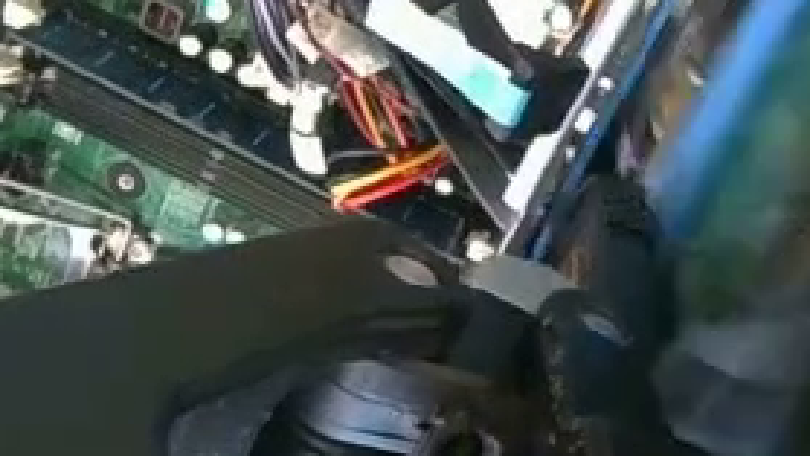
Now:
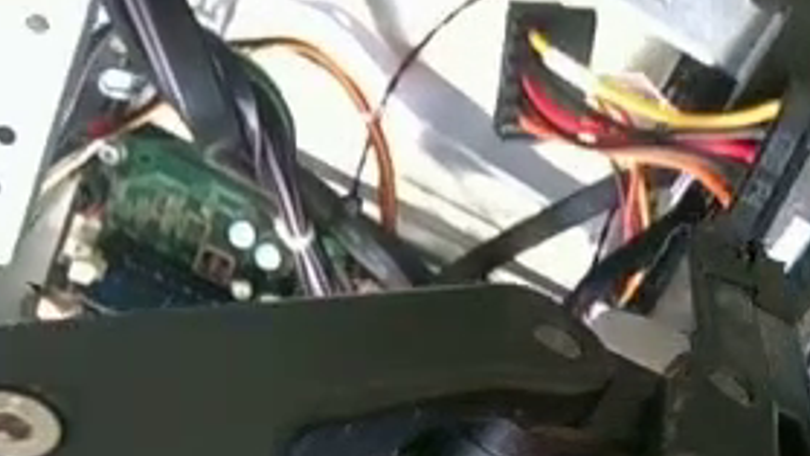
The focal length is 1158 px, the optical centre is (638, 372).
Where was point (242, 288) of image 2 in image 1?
[190, 48]
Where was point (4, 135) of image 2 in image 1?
out of view
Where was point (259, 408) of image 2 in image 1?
on the gripper
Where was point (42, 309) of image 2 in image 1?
out of view
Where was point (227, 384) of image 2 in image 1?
on the gripper
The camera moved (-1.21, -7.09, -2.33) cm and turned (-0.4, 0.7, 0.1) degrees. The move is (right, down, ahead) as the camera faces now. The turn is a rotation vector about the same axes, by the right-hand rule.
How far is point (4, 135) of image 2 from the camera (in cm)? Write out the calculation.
Match in image 1: out of view, so can't triangulate
Depth ≈ 18.1 cm
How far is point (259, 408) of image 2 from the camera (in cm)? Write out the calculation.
Match in image 1: it moves with the camera, so can't triangulate
Depth ≈ 8.5 cm
